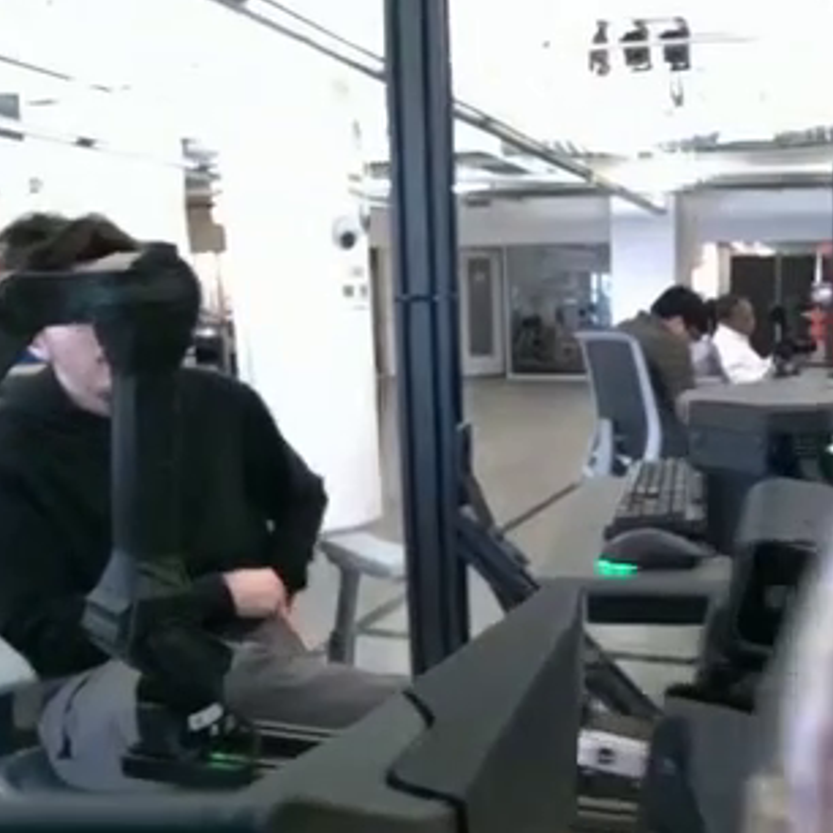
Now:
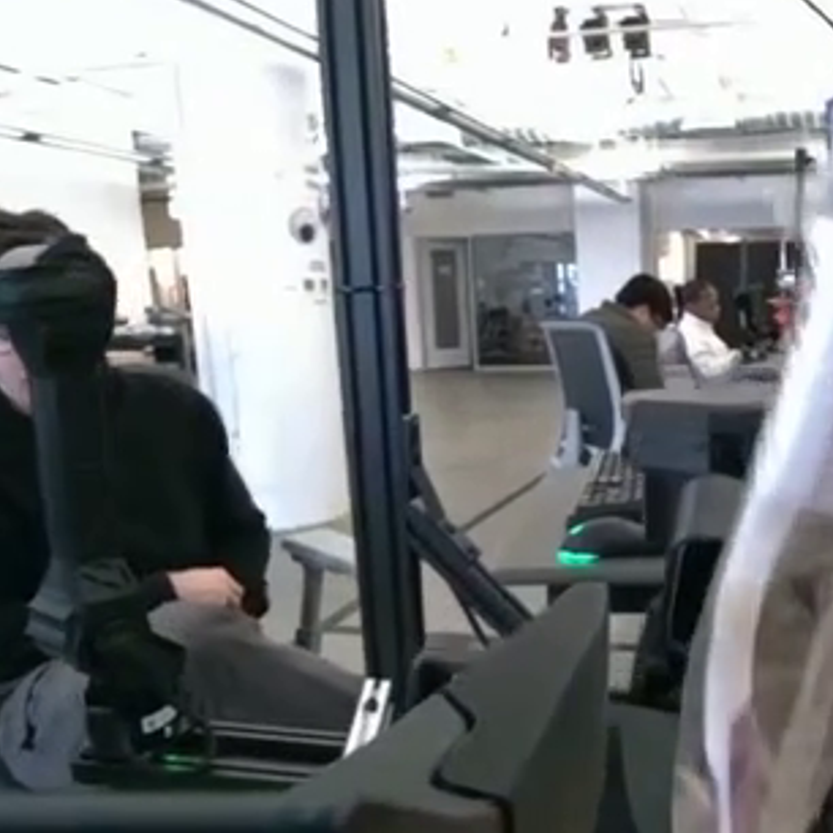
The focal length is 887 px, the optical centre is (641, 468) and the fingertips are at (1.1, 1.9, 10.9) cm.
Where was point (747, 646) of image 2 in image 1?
out of view
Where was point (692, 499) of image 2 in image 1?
[759, 503]
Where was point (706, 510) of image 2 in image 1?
[775, 513]
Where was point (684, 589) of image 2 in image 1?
[751, 589]
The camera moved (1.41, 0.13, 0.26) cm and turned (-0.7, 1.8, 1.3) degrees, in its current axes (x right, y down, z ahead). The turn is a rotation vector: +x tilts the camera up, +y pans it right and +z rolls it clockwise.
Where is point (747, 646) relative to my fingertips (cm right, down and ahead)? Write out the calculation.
Match in image 1: out of view, so can't triangulate
Depth ≈ 11.7 cm
Right of the camera = (x - centre x) · depth / focal length = (747 - 641) · 11.7 / 887 = 1.4 cm
Down from the camera = (y - centre y) · depth / focal length = (646 - 468) · 11.7 / 887 = 2.3 cm
Offset = (right, down, depth) - fingertips = (1.4, 2.3, 11.7) - (1.1, 1.9, 10.9) = (0.3, 0.4, 0.8) cm
If I closed now, would that point be between the fingertips? maybe
